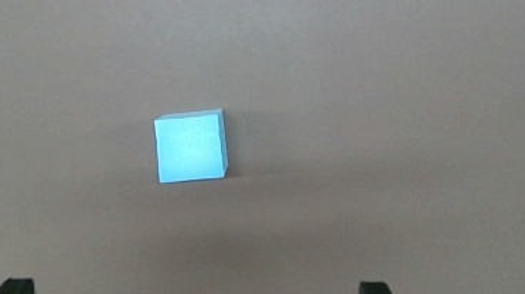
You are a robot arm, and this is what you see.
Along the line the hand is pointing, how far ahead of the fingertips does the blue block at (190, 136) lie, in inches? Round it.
14 in
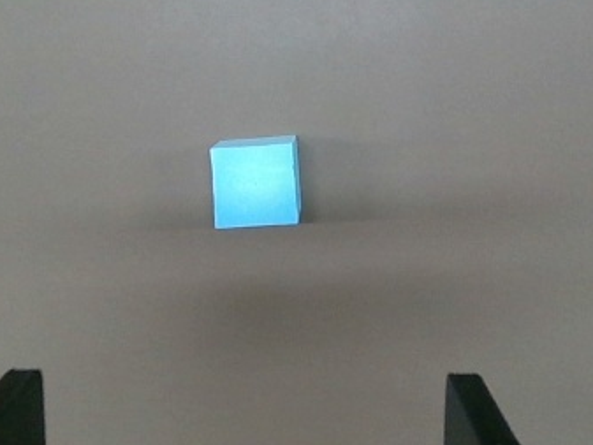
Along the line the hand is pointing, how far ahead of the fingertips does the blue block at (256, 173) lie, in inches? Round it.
13 in
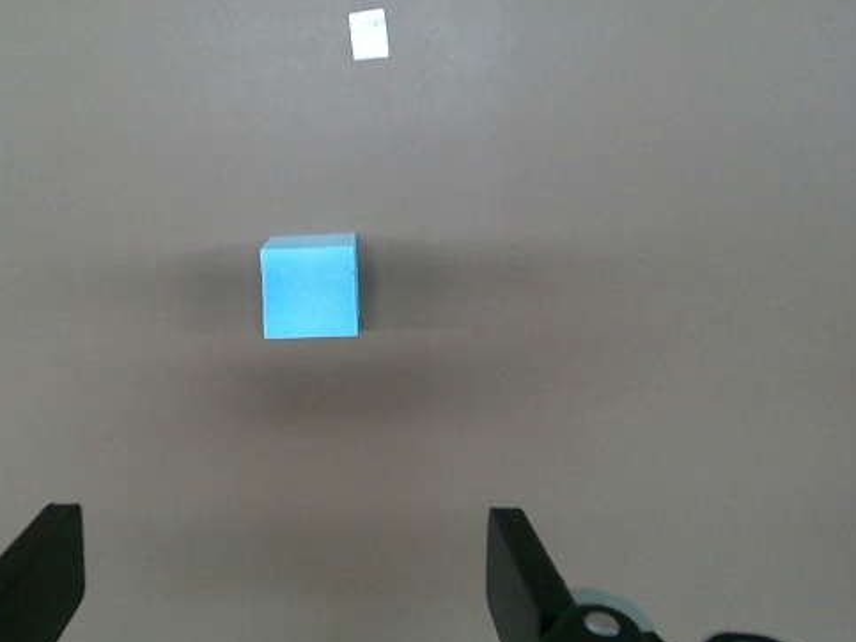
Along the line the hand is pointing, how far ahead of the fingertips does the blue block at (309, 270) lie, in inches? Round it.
11 in
